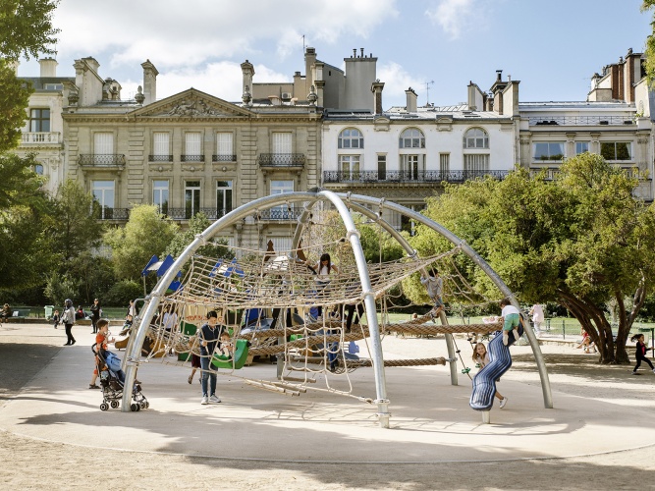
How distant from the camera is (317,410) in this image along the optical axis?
1456cm

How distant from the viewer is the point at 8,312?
46.7 metres

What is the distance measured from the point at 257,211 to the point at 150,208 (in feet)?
121

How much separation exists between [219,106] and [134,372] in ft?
147

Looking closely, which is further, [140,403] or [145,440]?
[140,403]

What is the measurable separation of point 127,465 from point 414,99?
175 ft

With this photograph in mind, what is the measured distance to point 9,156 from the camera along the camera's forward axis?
2665cm

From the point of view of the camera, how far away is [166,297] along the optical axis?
610 inches

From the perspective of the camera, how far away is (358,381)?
65.0 feet

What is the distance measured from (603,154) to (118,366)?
158ft

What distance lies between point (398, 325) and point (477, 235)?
11.1 m

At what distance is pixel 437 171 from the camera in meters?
56.3

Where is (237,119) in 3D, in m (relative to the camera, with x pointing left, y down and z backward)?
(6.63, -9.26, -56.63)

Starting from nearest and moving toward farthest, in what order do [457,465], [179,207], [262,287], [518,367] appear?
[457,465], [262,287], [518,367], [179,207]

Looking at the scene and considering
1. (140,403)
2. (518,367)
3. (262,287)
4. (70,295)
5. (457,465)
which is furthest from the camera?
(70,295)

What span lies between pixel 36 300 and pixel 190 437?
143 feet

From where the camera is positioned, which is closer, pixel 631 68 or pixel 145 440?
pixel 145 440

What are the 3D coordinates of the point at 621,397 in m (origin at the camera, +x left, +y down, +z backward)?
(-6.61, 3.41, -17.48)

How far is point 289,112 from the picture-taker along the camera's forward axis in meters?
56.8

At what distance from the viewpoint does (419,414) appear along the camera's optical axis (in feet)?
46.1

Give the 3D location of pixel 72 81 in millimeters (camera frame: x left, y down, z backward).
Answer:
(19813, -12764, -59708)

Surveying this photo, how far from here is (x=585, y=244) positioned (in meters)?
22.5

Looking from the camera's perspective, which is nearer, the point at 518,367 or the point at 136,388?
the point at 136,388
